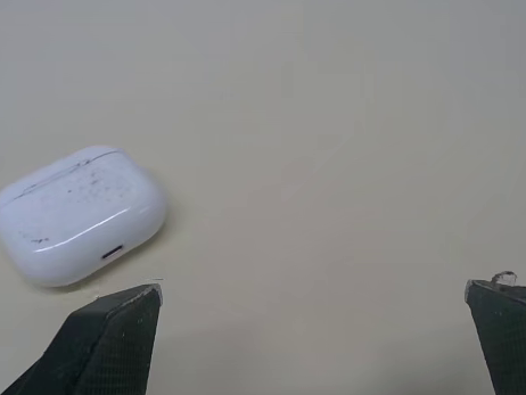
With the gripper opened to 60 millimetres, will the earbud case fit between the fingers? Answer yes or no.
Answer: yes
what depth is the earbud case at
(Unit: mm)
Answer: approx. 136 millimetres
